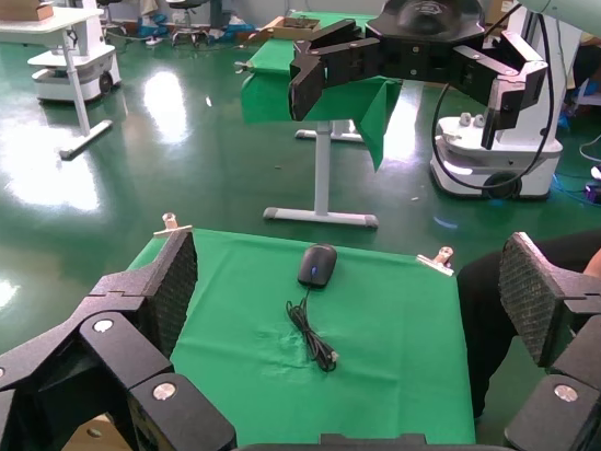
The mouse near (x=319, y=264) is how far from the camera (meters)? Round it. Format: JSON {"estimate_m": 0.9}
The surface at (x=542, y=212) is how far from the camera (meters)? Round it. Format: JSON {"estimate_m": 2.5}
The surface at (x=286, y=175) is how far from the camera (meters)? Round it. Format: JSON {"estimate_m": 2.8}
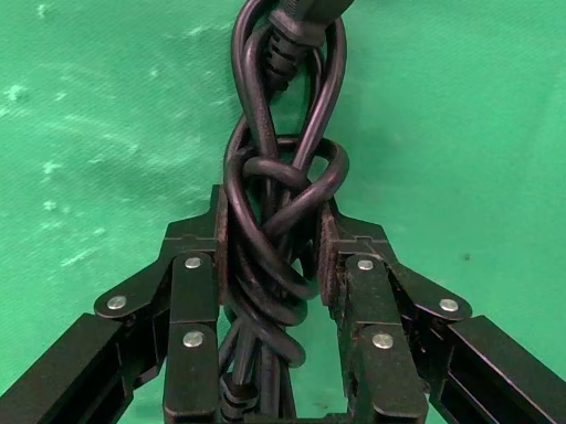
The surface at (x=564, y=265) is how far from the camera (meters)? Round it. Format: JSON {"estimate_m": 0.2}
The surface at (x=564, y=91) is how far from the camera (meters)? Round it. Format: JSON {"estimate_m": 0.2}
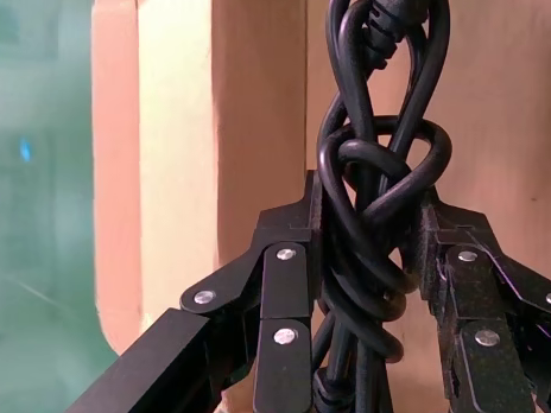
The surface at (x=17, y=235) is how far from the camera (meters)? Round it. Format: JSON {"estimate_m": 0.5}
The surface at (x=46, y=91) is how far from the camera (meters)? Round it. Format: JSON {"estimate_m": 0.5}
